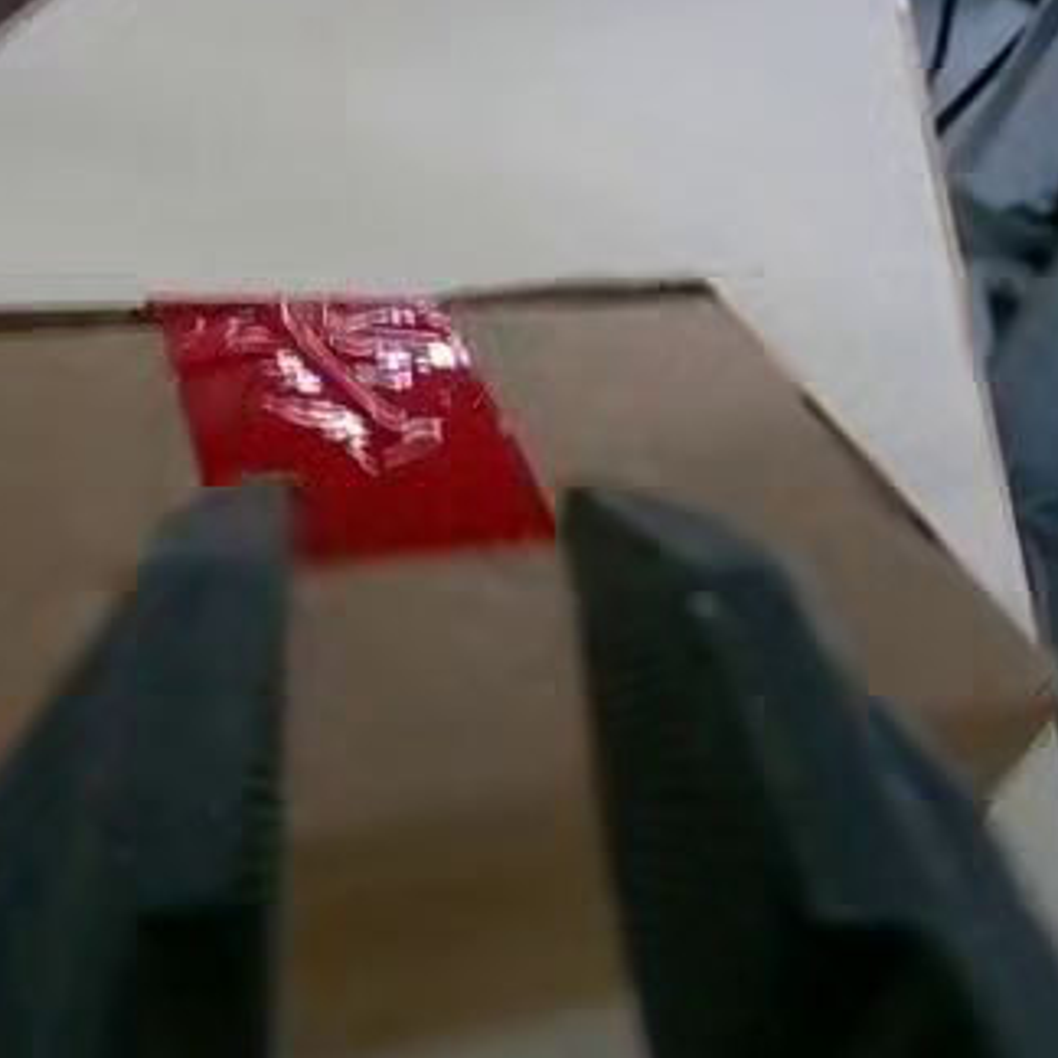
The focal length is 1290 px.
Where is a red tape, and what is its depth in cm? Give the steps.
Pixel: (357, 400)
Edge pixels: (192, 437), (495, 408)
Apparent size = sqrt((495 - 192)^2 + (437 - 408)^2) = 304 px
Real size ≈ 4.0 cm
Depth = focal length * real size / apparent size = 1290 * 4.0 / 304 = 17.0 cm
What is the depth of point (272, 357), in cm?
16.9
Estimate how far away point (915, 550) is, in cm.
16.2
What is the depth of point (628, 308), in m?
0.191
